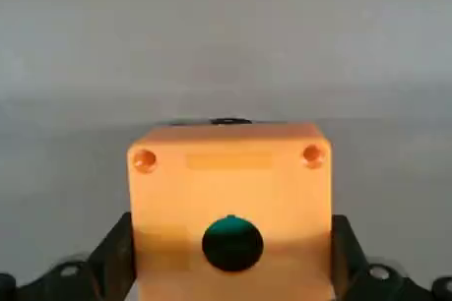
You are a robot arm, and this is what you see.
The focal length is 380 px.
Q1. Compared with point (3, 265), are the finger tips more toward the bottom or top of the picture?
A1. top

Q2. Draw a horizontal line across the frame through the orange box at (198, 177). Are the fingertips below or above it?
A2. below

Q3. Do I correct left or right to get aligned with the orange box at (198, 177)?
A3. left

